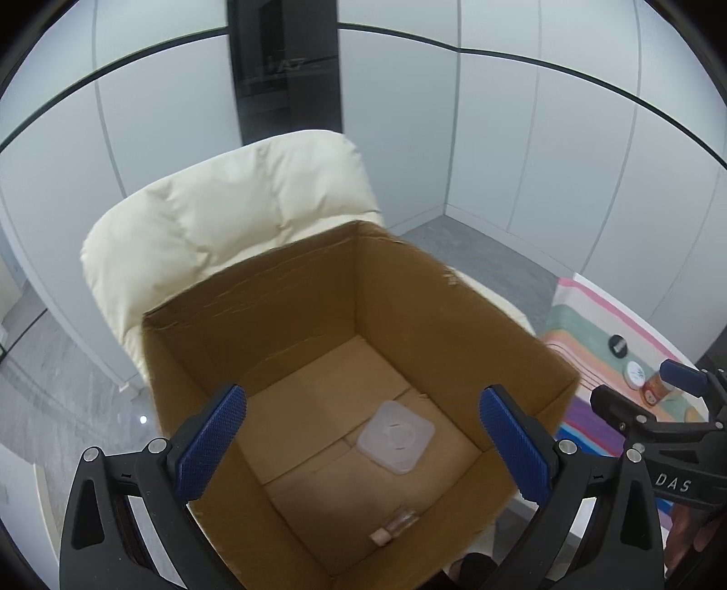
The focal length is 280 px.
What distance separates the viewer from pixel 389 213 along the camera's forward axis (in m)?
1.30

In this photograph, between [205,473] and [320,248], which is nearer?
[205,473]

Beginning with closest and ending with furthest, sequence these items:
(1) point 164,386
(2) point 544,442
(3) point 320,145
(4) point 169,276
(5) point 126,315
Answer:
(2) point 544,442
(1) point 164,386
(5) point 126,315
(4) point 169,276
(3) point 320,145

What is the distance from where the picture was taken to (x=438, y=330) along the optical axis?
30.4cm

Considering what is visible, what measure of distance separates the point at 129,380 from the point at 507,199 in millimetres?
1908

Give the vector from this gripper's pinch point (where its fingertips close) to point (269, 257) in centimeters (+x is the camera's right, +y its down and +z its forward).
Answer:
(-9.8, -8.7, 15.2)

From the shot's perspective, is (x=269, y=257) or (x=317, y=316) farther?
(x=317, y=316)

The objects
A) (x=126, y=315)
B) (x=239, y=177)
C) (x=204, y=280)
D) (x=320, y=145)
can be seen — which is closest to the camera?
(x=204, y=280)

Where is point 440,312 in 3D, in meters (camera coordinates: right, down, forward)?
(0.084, 0.006, 0.288)

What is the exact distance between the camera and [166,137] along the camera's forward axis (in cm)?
49.9

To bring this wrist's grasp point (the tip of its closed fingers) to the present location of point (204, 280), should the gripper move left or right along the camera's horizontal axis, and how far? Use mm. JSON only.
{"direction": "left", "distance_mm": 155}

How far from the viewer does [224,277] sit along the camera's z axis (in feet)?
0.85

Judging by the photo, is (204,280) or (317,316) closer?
(204,280)

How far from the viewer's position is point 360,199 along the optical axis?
1.540 feet

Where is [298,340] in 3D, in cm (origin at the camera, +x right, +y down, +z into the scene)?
(-9.2, 4.9, 39.7)

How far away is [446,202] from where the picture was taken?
157.3 centimetres

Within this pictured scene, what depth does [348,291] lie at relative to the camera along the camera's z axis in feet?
1.31

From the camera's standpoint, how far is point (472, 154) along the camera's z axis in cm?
124.8

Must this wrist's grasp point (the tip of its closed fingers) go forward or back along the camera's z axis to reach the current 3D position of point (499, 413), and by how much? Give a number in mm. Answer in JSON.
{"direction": "back", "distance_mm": 44}

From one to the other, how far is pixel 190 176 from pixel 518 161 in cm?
136.4

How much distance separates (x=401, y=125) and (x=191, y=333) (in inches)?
45.72

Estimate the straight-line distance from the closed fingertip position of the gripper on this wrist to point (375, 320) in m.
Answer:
0.28

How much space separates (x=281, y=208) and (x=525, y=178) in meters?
1.24

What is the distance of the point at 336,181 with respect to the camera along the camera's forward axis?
0.44m

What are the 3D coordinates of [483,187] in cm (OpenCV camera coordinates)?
(66.4, -64.9, 131.7)

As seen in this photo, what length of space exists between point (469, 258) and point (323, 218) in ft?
3.43

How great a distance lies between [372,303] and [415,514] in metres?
0.29
